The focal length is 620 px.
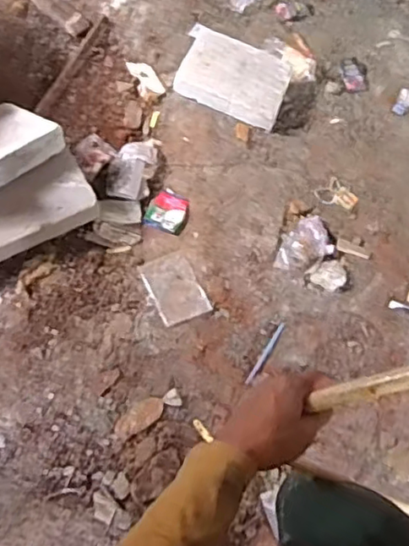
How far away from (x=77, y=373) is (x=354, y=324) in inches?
25.41

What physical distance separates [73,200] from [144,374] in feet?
1.419

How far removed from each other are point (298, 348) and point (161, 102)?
30.35 inches

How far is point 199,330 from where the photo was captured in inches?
56.79

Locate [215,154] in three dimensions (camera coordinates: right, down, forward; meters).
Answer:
(0.030, -0.320, 1.633)

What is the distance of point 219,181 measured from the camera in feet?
5.259

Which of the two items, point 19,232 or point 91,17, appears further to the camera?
point 91,17

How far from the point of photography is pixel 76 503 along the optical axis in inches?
51.18

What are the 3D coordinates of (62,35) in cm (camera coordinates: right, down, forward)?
(-41.1, -68.6, 171.5)

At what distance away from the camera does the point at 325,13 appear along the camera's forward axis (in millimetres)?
1792

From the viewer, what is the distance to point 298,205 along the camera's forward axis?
1.583 m

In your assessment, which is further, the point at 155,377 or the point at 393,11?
the point at 393,11

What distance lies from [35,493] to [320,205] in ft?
3.079

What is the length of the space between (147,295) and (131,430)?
0.301 m

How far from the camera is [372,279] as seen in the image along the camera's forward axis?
150.0 cm

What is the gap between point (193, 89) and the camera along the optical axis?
164.0cm

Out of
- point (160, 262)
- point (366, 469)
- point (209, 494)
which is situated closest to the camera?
point (209, 494)

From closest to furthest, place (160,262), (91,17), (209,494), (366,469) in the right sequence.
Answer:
(209,494)
(366,469)
(160,262)
(91,17)

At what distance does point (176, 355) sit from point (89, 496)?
1.104 ft

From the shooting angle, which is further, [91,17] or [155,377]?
[91,17]

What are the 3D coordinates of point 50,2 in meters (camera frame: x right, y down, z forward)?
(-0.454, -0.796, 1.738)

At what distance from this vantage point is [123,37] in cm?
176.1

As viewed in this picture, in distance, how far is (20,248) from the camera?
1428 mm
